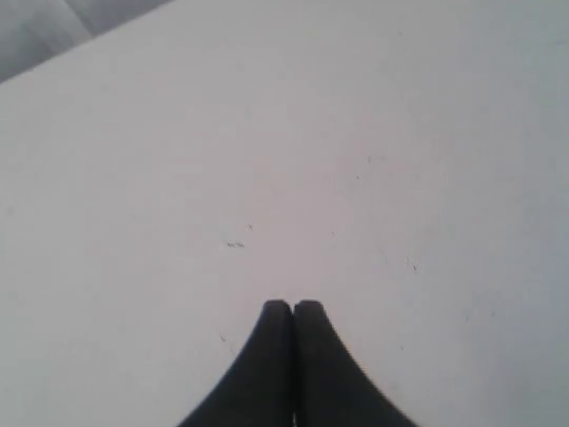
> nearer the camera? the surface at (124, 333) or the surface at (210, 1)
surface at (124, 333)
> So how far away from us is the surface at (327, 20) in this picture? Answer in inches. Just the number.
18.9
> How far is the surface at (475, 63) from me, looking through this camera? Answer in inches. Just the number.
14.3
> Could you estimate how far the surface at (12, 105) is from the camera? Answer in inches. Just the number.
24.5
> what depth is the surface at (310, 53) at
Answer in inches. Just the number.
17.8
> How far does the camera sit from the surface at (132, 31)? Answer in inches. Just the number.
25.5
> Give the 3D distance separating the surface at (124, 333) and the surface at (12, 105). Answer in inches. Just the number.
16.9
